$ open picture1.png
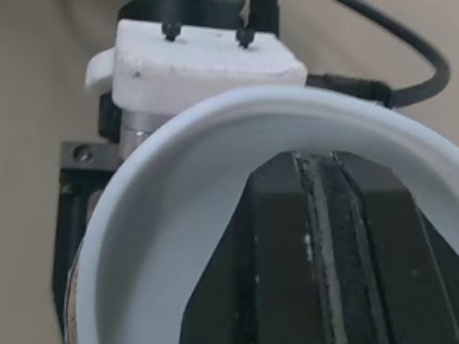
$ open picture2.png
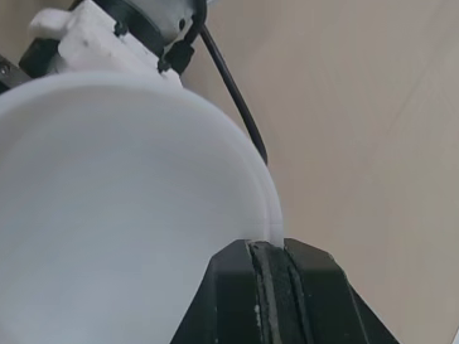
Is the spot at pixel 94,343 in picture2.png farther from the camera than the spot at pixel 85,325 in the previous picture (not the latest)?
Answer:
Yes.
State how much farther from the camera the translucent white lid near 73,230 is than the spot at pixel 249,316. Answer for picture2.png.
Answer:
0.039 m.
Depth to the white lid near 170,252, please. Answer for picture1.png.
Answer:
0.092 m.
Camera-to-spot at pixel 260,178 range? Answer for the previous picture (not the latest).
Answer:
0.080 m.
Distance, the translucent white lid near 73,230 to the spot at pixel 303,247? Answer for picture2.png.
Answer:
0.050 m.
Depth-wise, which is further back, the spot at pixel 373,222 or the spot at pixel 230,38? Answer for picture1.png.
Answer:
The spot at pixel 230,38.
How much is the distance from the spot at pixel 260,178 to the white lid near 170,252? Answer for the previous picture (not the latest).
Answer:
0.021 m.
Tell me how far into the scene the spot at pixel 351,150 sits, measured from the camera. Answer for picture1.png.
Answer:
0.092 m.
